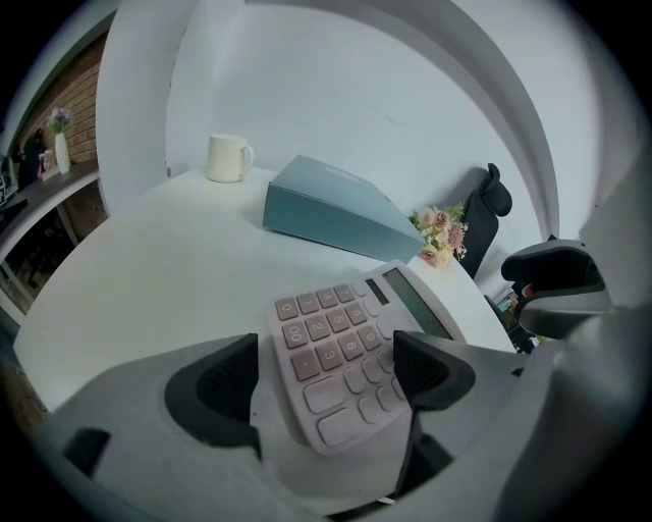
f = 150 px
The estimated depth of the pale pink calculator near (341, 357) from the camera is 3.8 inches.
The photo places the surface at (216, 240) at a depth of 6.3 inches.
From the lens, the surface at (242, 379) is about 2.6 inches away.
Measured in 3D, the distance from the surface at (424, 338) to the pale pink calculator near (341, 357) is 2.2 inches.
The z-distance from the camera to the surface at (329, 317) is 4.4 inches.
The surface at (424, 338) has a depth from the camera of 2.9 inches.
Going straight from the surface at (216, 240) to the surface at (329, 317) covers 6.1 inches.
